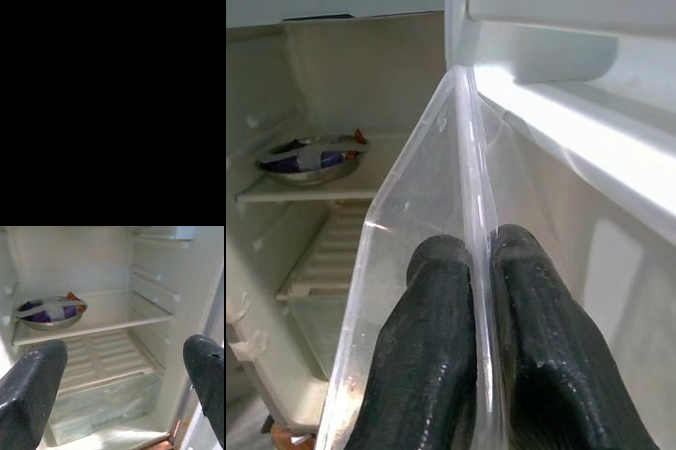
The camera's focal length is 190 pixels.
<question>If you stretched a string from point (8, 355) straight to point (177, 437), how long would it be? (Unit: millimeters) Number only.</question>
<answer>537</answer>
<question>What depth would a depth sensor at the camera report for point (8, 355)? (Unit: millimeters) Number only.</question>
<answer>335</answer>
<question>Point (78, 363) and point (46, 410): which of them is farther from the lens?</question>
<answer>point (78, 363)</answer>
